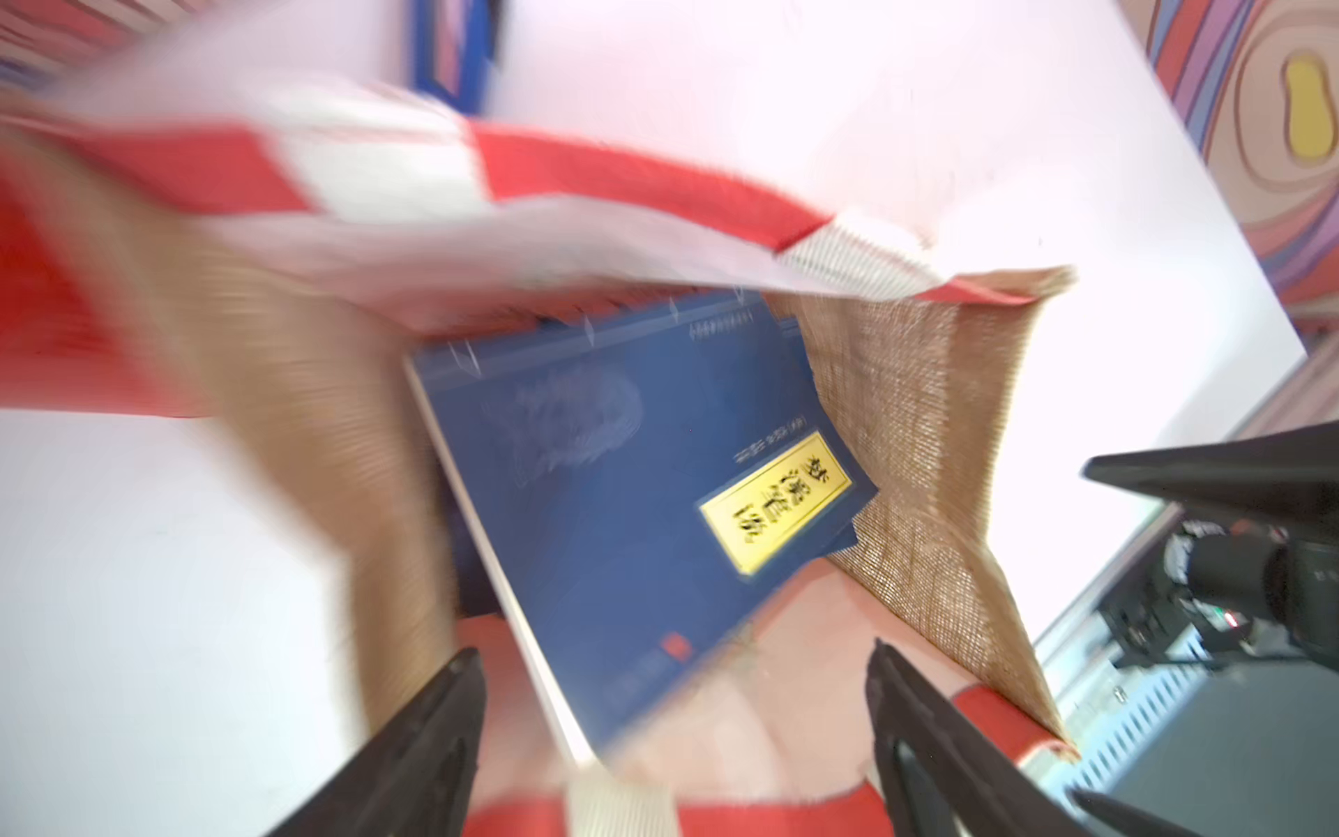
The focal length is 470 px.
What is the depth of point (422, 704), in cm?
7.8
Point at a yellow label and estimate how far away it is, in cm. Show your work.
Pixel: (760, 513)
Edge pixels: (757, 469), (798, 531)
Size in the image = √((798 − 757)² + (531 − 469)²) = 74 px
Physical size ≈ 3.2 cm
Distance from the camera = focal length × physical size / size in the image = 470 × 3.2 / 74 = 20.3 cm
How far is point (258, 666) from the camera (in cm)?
29.7
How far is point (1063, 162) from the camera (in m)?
0.432
